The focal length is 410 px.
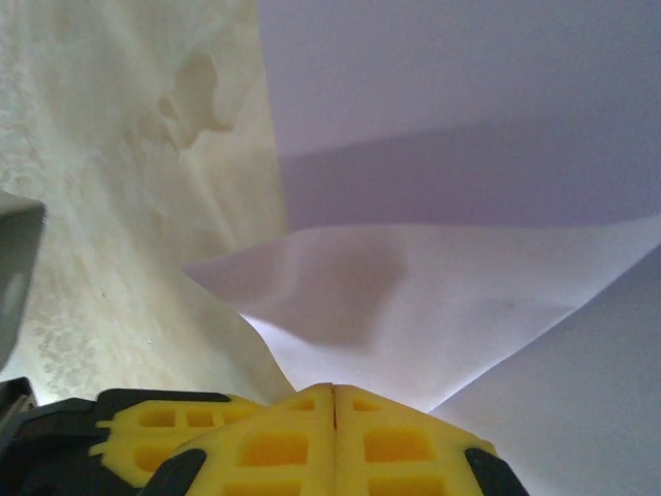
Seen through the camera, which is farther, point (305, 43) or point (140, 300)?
point (140, 300)

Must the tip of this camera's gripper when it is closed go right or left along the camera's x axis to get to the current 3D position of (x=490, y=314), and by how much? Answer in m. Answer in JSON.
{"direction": "right", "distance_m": 0.032}

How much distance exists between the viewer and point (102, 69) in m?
0.18

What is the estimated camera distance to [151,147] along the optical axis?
162 mm

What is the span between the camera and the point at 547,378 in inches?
3.07

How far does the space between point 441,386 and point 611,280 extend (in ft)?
0.14

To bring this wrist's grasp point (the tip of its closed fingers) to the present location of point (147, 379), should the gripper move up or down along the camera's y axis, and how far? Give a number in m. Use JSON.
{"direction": "down", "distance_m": 0.036}

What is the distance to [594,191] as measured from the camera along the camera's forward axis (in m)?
0.07

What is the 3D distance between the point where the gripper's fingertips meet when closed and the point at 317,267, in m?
0.04

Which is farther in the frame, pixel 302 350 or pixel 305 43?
pixel 302 350

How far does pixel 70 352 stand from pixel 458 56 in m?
0.37

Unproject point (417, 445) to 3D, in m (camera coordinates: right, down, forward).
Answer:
(0.015, 0.033, 0.069)

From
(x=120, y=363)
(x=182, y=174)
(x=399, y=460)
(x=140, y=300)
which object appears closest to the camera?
(x=399, y=460)

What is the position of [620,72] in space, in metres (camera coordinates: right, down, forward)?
(0.044, -0.027, 0.060)

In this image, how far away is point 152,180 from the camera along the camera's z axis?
0.551ft

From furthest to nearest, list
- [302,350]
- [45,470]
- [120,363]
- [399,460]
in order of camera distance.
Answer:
[120,363]
[302,350]
[45,470]
[399,460]

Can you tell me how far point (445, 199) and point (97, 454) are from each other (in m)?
0.10

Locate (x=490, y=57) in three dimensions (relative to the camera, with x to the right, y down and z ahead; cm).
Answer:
(2.8, -3.5, 7.2)

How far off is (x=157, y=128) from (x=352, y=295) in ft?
0.34

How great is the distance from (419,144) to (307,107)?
0.03 m

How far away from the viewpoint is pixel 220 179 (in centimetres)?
13.5

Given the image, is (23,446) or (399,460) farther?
(23,446)

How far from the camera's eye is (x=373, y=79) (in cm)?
8.9

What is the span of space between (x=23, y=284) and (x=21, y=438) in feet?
0.13

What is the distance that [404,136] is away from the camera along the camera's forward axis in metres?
0.09

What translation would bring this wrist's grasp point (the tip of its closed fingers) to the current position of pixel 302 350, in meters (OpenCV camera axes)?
(-0.009, -0.005, 0.031)

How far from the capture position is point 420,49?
8.0cm
